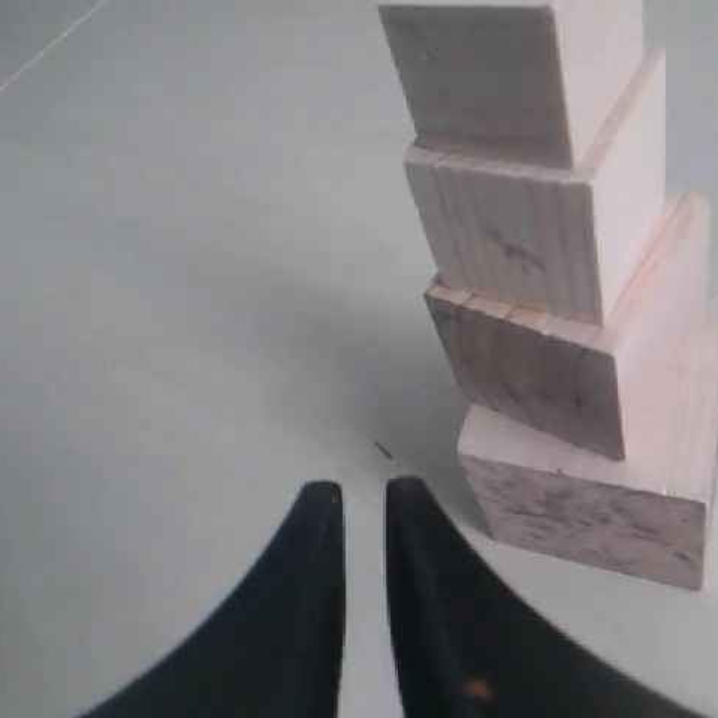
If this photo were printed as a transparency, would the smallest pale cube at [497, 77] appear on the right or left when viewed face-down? left
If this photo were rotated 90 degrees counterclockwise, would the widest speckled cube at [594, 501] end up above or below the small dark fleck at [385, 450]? above
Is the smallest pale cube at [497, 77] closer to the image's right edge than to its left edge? yes
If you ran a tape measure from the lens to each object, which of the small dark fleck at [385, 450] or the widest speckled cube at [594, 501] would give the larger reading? the small dark fleck
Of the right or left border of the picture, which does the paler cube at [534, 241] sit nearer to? right
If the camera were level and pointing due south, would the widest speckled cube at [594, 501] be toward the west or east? west
